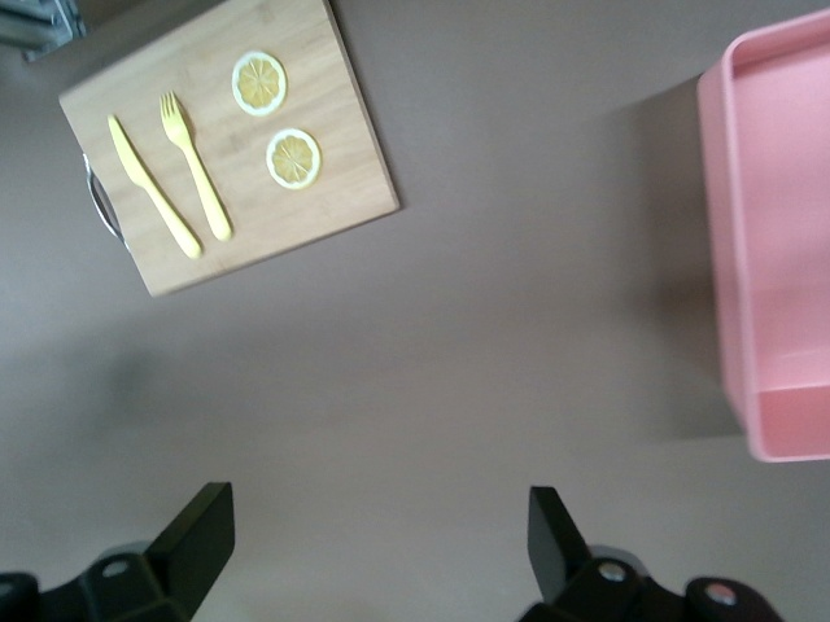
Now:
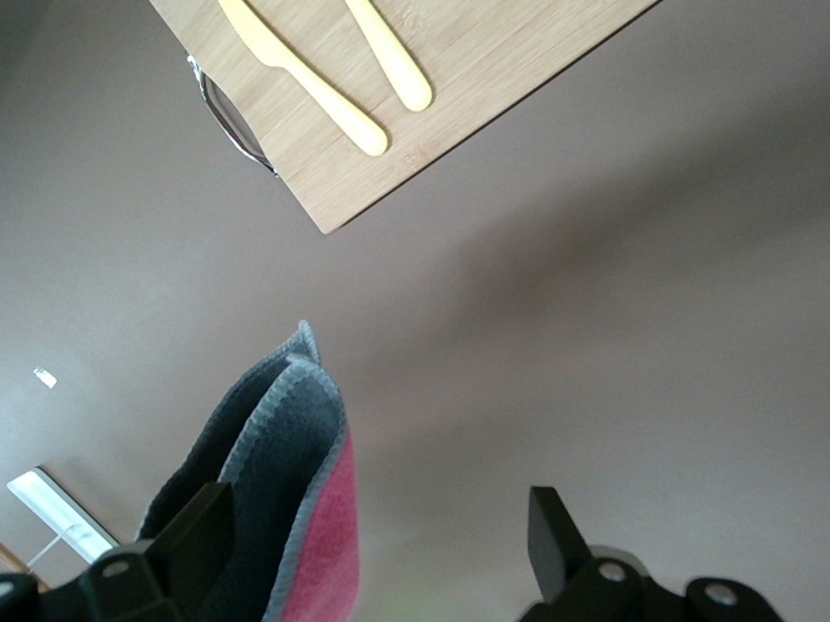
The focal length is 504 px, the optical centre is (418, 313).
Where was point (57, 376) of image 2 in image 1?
out of view
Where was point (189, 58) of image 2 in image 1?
[85, 158]
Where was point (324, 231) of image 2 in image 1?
[152, 293]
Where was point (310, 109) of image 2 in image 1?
[157, 217]
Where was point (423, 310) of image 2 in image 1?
[209, 364]
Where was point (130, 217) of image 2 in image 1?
[13, 242]
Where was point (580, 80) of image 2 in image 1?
[318, 252]
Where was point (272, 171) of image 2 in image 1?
[125, 246]
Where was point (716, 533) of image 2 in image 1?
[379, 565]
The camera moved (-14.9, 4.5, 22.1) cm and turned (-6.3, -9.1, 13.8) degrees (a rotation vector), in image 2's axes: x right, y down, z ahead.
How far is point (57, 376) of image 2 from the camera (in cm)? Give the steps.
Same point in image 1: out of view, so can't triangulate
Estimated depth ≈ 65.4 cm
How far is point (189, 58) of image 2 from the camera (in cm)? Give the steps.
Same point in image 1: (85, 158)
Lens distortion: small
Corrected for the turn = (85, 158) rotated by (6.3, 9.1, -13.8) degrees = (150, 184)
Shift in y = 184 - 58 = 126 px
Pixels from centre = 184 - 313 = -129 px
Depth = (focal length · move down - pixels from centre · move ahead) / shift = (504 · 4.5 - (-129) · 22.1) / 126 = (2268 - (-2850.9)) / 126 = 5118.9 / 126 = 40.6 cm
